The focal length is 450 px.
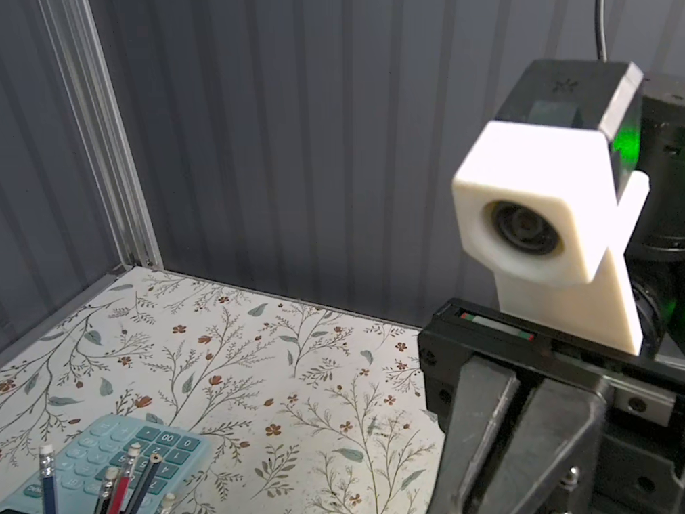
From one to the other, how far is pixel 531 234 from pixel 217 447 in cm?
48.3

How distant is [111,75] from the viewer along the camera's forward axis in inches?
27.87

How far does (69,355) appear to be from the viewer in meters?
0.63

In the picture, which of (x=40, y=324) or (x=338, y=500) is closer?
(x=338, y=500)

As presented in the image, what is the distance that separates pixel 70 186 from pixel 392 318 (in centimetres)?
46.4

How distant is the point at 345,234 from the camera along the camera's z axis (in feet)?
2.27

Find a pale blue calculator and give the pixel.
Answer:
[139, 450]

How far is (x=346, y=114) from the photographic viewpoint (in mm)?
606

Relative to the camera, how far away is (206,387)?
581 millimetres

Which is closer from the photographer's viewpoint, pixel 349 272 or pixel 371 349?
pixel 371 349

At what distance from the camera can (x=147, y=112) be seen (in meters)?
0.71

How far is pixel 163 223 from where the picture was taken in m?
0.81

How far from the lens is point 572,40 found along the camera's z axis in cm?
46.8

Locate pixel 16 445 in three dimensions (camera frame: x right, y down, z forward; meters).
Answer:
(-0.315, 0.180, 0.528)

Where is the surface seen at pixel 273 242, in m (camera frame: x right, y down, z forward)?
(-0.095, -0.017, 0.746)

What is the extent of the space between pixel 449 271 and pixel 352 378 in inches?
8.07

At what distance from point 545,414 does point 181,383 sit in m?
0.53

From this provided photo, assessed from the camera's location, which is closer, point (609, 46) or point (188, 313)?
point (609, 46)
